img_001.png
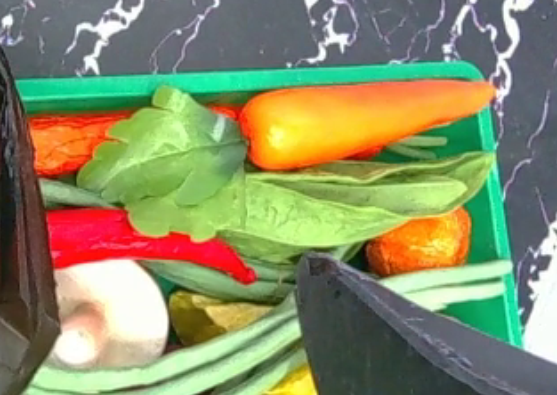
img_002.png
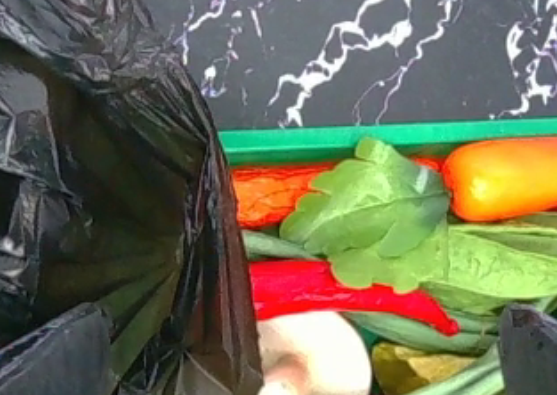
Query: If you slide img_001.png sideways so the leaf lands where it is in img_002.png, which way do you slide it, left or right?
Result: Right
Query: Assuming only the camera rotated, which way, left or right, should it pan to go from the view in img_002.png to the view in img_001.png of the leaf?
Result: Right
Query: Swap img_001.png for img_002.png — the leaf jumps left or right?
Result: Right
